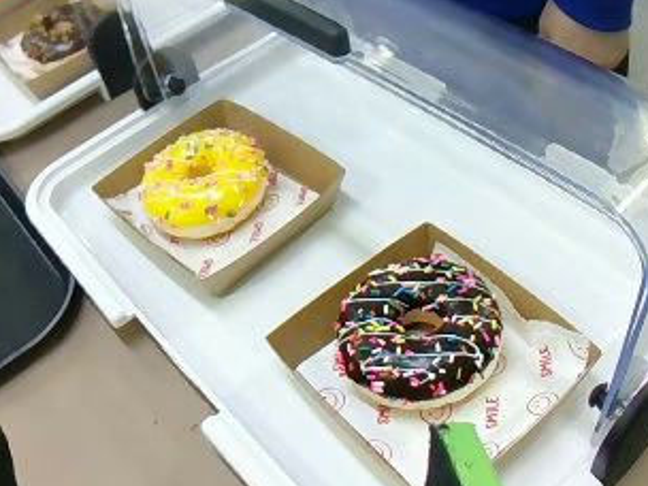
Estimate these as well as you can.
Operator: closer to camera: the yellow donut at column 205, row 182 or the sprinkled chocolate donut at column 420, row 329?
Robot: The sprinkled chocolate donut.
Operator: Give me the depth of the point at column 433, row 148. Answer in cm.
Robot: Approximately 57.3 centimeters.
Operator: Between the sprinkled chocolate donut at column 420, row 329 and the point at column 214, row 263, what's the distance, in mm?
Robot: Approximately 161 millimeters.
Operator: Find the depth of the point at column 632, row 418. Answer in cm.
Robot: Approximately 34.0 centimeters.
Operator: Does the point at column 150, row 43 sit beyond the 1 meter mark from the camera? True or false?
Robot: False.
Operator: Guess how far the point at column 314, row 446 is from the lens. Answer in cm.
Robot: Approximately 42.7 centimeters.
